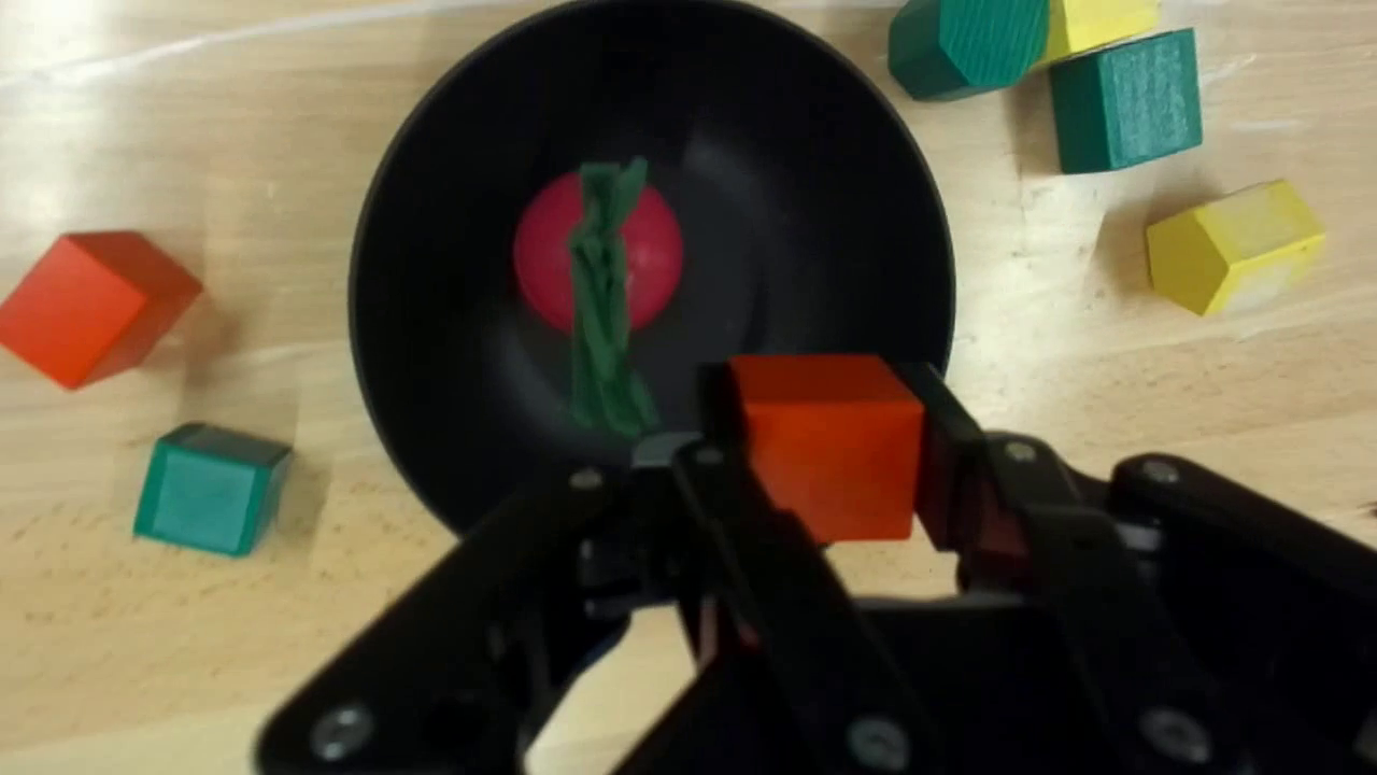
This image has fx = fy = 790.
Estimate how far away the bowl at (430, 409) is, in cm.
21.2
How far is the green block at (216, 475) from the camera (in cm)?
24.8
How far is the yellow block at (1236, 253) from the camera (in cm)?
29.8
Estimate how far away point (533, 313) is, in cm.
27.0
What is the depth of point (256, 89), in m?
0.249
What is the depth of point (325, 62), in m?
0.251
